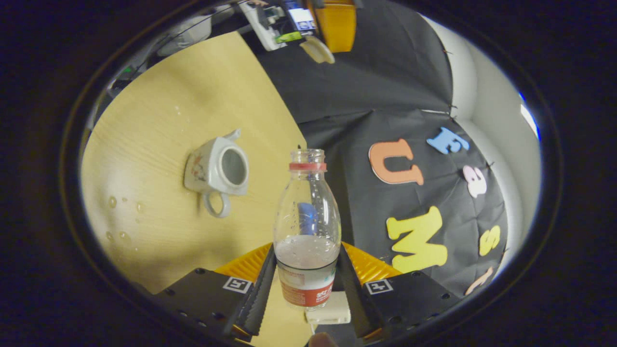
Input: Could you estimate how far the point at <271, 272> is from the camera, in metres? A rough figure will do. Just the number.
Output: 0.10
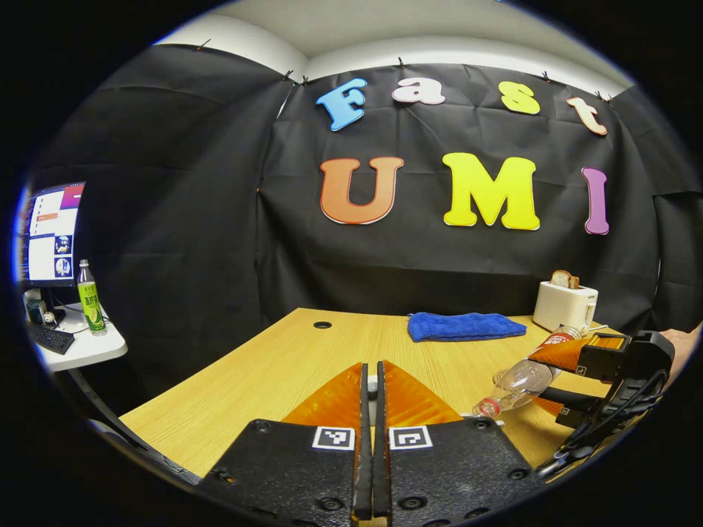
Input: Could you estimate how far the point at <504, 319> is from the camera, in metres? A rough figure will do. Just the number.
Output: 0.59
